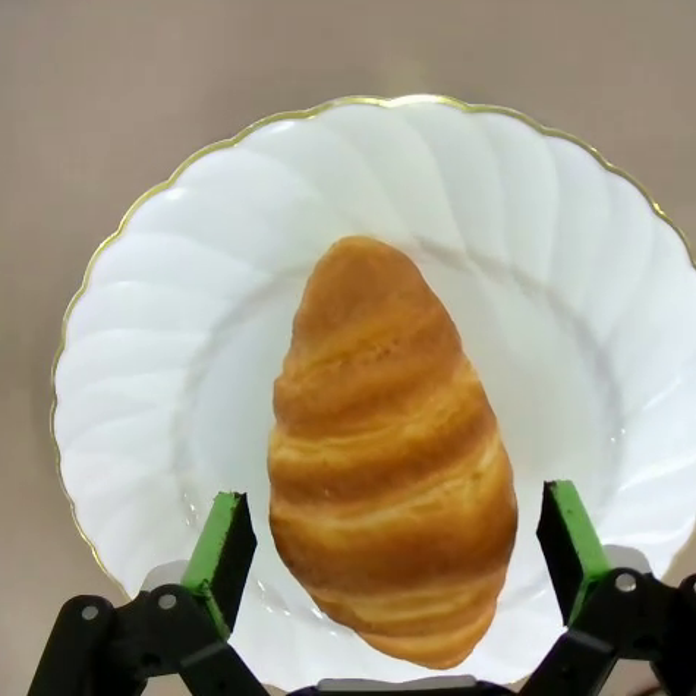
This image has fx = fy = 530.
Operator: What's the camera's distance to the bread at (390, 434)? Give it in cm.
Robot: 11.9cm
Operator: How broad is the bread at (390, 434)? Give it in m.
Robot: 0.062m
